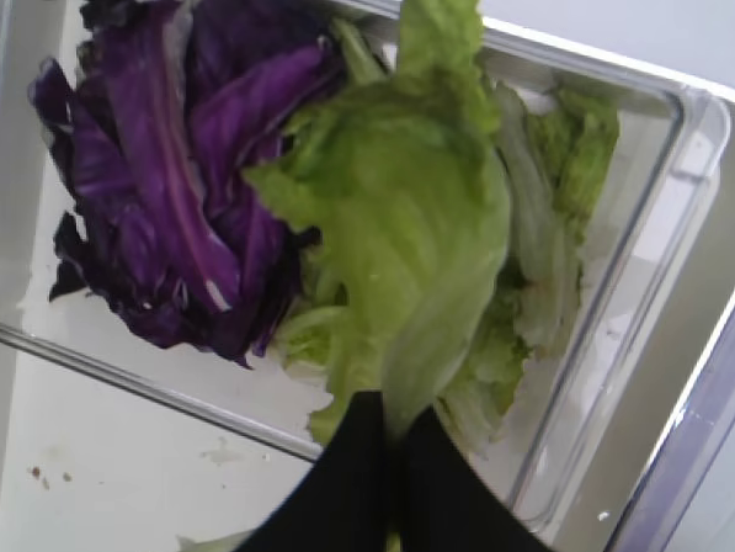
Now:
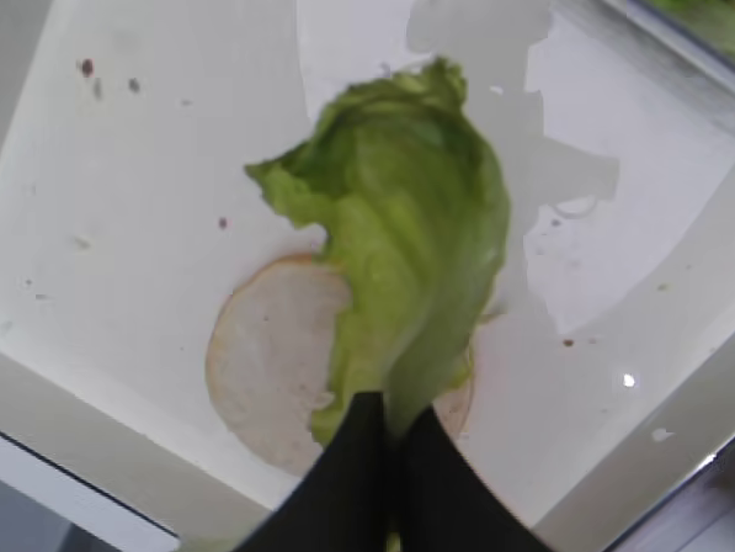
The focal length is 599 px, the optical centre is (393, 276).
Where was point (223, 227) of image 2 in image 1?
out of view
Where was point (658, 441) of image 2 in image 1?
out of view
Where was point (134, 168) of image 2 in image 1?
[81, 534]
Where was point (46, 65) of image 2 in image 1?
[12, 479]
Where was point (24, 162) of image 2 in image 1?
[13, 540]
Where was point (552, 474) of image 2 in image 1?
out of view
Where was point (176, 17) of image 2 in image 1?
[83, 437]
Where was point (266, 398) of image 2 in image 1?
out of view
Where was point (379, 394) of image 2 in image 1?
on the gripper
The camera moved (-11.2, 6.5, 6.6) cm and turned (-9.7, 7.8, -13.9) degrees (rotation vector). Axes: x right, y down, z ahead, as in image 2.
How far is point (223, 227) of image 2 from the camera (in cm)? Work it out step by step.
Same point in image 1: out of view, so can't triangulate
Estimated depth: about 20.3 cm
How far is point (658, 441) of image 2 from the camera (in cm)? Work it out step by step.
Same point in image 1: out of view, so can't triangulate
Estimated depth: about 20.4 cm
